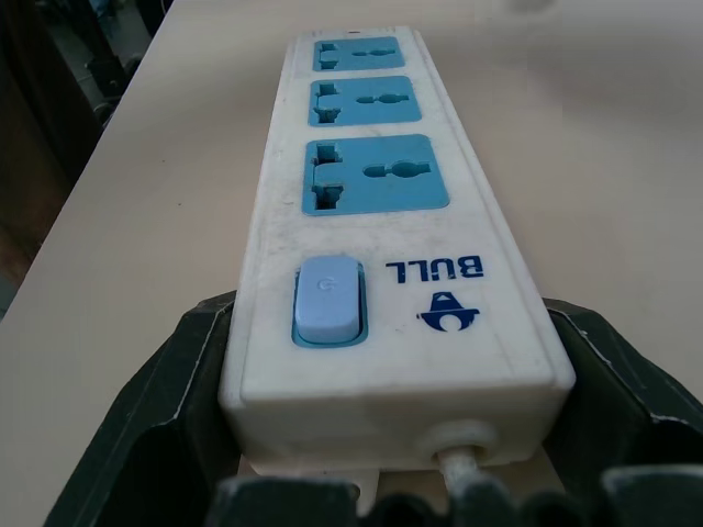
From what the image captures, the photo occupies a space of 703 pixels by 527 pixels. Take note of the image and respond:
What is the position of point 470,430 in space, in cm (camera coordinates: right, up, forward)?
(2.0, -2.6, 6.8)

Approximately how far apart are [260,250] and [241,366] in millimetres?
26

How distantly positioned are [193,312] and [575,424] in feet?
0.22

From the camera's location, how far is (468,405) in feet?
0.21

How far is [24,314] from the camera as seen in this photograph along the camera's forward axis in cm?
13.8

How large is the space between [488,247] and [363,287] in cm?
2.6

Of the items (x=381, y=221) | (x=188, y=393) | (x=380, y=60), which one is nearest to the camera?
(x=188, y=393)

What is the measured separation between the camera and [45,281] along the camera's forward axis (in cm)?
15.0

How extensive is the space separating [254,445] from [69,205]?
15.8 cm

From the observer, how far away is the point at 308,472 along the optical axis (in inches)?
3.01

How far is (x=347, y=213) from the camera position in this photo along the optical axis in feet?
0.30

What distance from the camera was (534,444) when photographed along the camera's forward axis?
74mm

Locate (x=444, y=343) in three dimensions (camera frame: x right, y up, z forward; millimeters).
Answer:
(15, -13, 68)

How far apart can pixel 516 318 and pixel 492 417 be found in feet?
0.05

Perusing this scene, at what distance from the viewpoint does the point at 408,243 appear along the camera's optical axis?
8.4cm

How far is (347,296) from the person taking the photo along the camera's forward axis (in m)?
0.07

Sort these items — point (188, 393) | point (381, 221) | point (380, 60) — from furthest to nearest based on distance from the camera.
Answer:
1. point (380, 60)
2. point (381, 221)
3. point (188, 393)

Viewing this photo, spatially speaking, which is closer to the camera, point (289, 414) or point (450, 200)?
point (289, 414)

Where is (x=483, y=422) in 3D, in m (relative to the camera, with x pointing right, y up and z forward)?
(0.022, -0.025, 0.068)

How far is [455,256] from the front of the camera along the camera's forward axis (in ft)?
0.27

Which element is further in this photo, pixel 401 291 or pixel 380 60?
pixel 380 60
